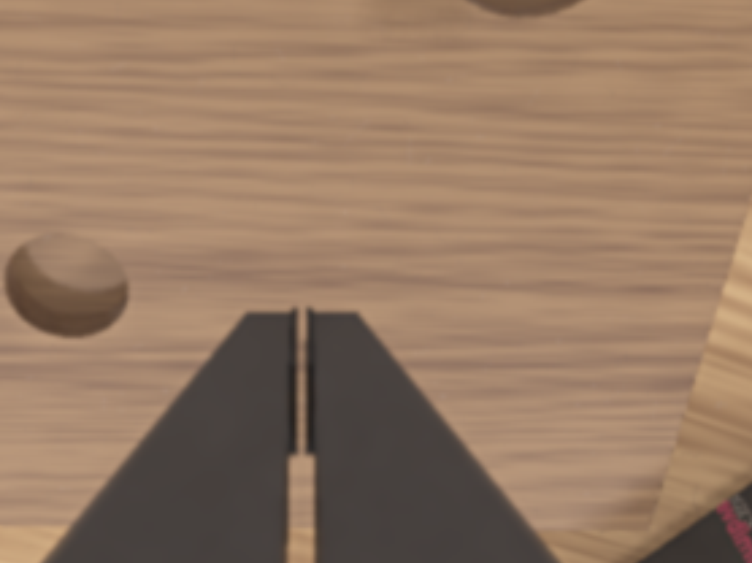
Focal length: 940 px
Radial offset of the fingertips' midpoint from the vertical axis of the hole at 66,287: 5 centimeters
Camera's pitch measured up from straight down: 32 deg
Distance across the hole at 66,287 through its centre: 2 centimeters
